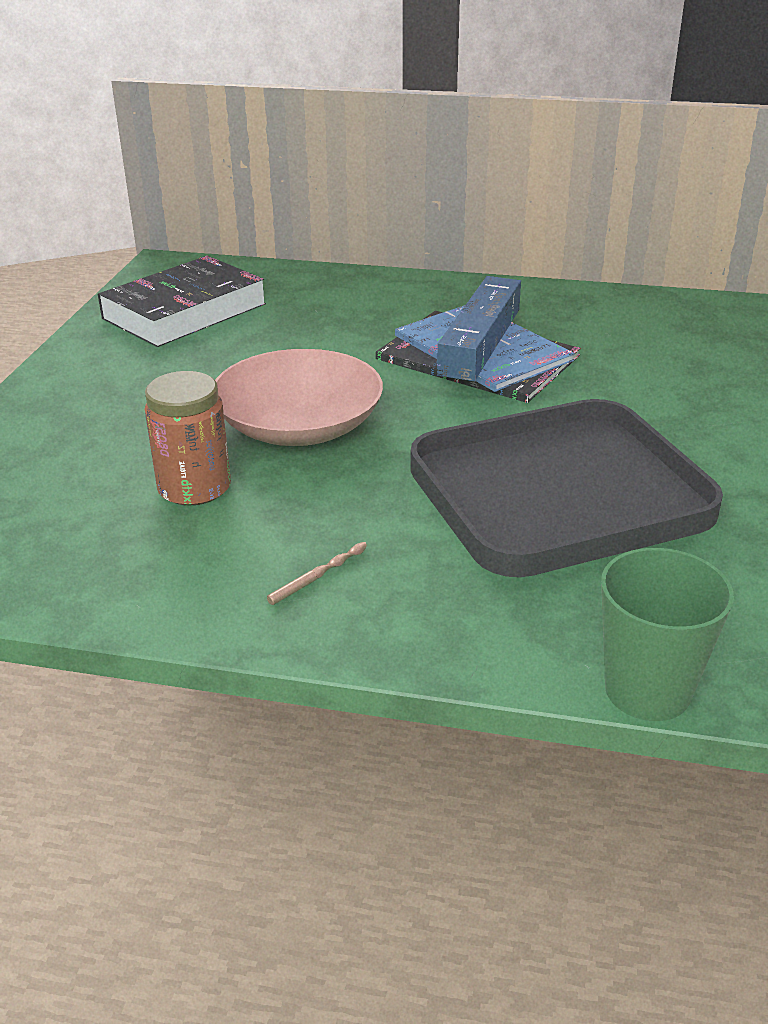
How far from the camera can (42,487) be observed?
1.049 meters

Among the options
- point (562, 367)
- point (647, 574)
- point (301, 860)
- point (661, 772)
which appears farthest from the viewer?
point (661, 772)

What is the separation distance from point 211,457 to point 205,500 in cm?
4.6

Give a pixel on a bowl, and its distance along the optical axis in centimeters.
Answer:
(298, 395), 118.5 centimeters

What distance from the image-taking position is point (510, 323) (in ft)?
4.270

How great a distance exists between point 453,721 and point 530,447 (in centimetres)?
37.5

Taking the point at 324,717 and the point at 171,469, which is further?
the point at 324,717

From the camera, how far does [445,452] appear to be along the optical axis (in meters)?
1.090

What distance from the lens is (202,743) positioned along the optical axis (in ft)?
5.875

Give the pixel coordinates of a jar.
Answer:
(187, 437)

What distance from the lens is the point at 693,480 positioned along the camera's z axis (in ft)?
3.370

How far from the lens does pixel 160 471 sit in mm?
1002

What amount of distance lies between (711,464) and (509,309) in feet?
1.108

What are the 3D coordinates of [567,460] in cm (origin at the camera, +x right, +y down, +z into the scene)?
(18.6, -5.2, 107.6)

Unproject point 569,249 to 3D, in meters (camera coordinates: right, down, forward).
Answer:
(0.252, -0.356, 1.440)

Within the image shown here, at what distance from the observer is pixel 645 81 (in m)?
4.061

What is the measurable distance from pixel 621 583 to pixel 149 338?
748 millimetres

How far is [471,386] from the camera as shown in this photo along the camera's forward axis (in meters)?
1.212
